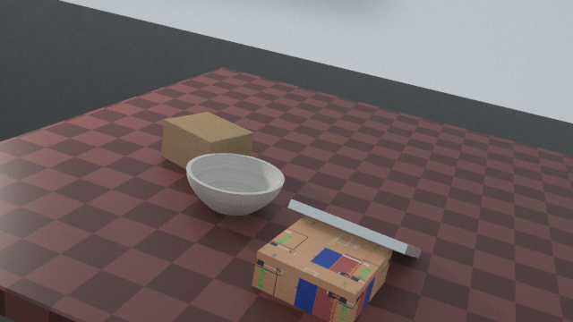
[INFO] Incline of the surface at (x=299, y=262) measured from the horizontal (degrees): 0
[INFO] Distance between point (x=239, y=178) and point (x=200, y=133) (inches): 3.0
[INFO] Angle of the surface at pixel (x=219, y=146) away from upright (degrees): 1
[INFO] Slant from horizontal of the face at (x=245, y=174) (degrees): 56
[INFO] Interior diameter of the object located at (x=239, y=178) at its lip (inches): 4.1
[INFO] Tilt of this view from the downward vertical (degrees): 68
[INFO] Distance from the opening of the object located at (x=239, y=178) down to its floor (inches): 1.5
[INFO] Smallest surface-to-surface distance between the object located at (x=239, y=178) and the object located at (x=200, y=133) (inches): 0.2
